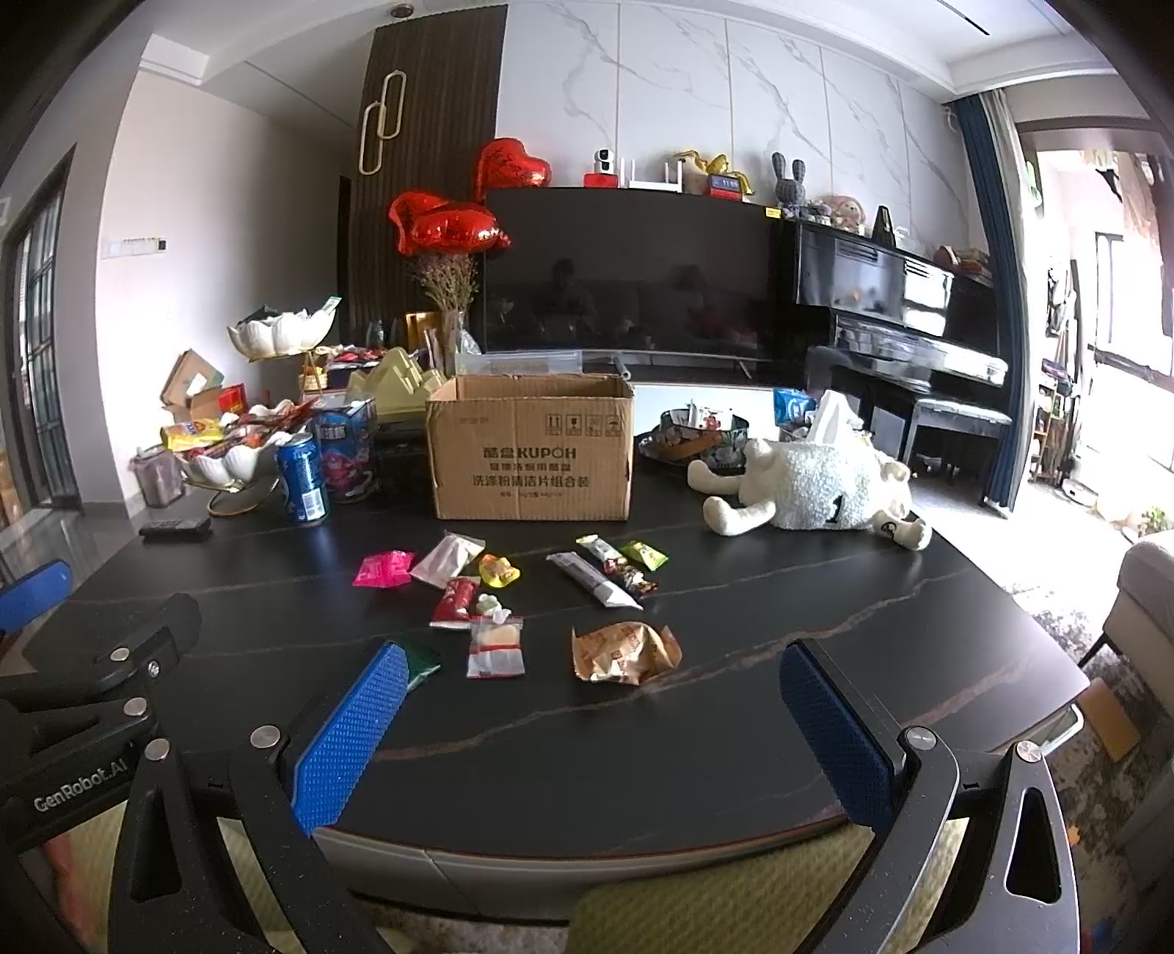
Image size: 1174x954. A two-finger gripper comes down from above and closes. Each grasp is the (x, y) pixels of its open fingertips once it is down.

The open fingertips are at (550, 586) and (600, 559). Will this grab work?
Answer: Yes

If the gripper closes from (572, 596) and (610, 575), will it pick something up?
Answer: No

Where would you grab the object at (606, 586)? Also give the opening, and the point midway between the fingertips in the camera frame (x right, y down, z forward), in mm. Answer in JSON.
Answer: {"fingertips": [[553, 589], [599, 561]], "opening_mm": 65, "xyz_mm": [-16, 68, 440]}

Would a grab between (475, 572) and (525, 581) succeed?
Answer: Yes

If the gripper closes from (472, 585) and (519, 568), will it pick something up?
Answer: No

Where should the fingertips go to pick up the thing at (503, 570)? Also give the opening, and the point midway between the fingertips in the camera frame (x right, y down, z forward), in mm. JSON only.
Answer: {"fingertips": [[467, 577], [531, 580]], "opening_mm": 64, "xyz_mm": [-92, 71, 429]}

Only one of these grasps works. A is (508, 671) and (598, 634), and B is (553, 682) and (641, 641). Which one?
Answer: B

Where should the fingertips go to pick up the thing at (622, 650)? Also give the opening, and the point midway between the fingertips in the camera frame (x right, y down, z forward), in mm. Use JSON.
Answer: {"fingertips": [[579, 630], [627, 701]], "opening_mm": 82, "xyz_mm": [6, 118, 323]}

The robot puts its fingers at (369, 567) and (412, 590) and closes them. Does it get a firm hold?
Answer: Yes

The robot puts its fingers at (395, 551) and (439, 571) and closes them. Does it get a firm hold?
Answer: No

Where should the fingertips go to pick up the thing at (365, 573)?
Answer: [[349, 587], [420, 582]]

